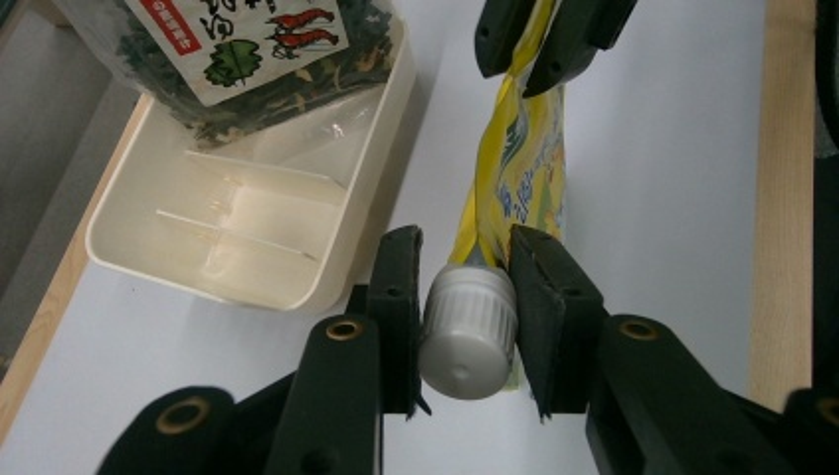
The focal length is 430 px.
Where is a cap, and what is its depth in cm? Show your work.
Location: (467, 331)
Endpoints: (468, 266), (468, 398)
Size in the image = 398 − 266 = 132 px
True size ≈ 2.7 cm
Depth = focal length × true size / size in the image = 430 × 2.7 / 132 = 8.8 cm
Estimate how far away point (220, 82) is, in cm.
25.9
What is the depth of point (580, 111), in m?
0.298
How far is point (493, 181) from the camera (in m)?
0.103
